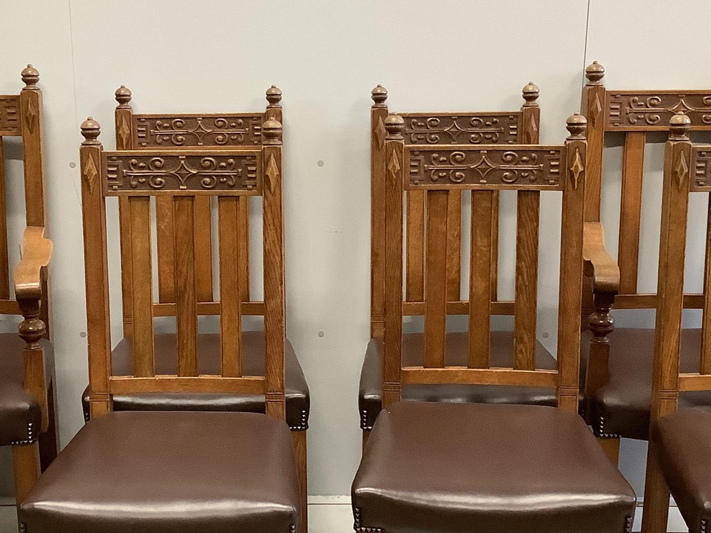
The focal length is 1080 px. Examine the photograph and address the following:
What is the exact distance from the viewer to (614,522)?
75.2 inches

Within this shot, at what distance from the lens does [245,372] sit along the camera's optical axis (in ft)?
7.93

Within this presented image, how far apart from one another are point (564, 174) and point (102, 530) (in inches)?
44.2

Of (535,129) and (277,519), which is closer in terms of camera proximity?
(277,519)

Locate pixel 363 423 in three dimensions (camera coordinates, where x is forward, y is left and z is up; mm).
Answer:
(2362, -17, -345)

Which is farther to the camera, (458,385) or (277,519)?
(458,385)

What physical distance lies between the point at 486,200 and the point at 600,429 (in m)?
0.56

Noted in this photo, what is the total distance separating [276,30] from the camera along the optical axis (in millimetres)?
2766

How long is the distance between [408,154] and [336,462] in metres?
1.15

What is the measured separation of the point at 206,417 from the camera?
220 cm

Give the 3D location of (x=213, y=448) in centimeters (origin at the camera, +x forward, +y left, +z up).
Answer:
(204, 27, -35)

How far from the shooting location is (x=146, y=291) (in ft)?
7.26

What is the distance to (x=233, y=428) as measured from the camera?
2142 mm

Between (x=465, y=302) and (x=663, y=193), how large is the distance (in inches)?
21.8

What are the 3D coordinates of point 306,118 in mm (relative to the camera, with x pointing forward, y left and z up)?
(2816, 127, 384)

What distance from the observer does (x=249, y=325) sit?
2.88 m

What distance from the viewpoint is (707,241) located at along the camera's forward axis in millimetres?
2210

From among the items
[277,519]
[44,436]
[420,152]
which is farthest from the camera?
[44,436]

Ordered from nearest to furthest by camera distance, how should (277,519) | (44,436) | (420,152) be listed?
(277,519)
(420,152)
(44,436)

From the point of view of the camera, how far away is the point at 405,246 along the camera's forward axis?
9.28ft

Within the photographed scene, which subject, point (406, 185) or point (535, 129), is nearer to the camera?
point (406, 185)

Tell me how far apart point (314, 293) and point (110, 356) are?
31.1 inches

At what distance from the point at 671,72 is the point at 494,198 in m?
0.84
